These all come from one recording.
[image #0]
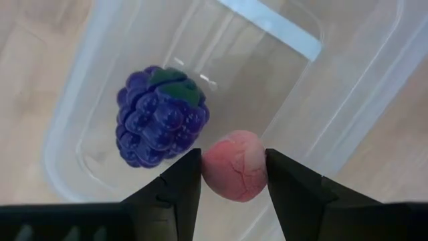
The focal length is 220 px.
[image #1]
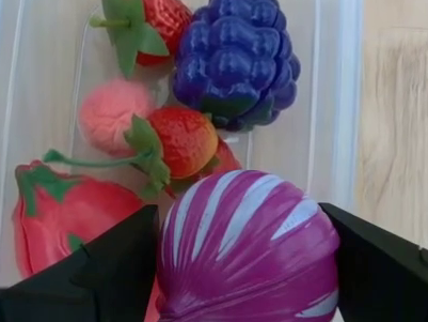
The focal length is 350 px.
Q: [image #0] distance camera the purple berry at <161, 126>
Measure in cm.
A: 10.5 centimeters
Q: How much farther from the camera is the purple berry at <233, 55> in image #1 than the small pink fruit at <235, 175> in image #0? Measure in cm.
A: 2.8 centimeters
